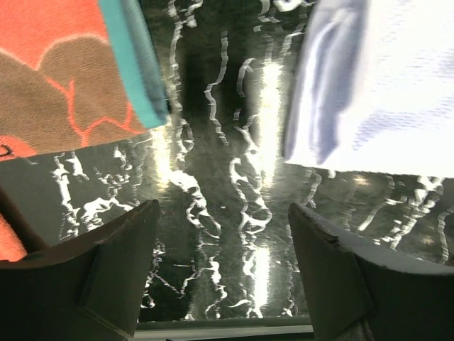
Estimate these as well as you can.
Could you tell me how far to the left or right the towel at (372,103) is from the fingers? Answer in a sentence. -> The side offset from the fingertips to the towel at (372,103) works out to 10.6 cm to the right.
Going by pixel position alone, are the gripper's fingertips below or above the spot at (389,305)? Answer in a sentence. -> The gripper's fingertips appear above the spot at (389,305) in the picture.
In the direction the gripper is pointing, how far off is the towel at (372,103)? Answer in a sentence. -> In the pointing direction, the distance still to close between the jaws and the towel at (372,103) is 8.5 cm.
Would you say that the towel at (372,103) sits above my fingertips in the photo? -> Yes.
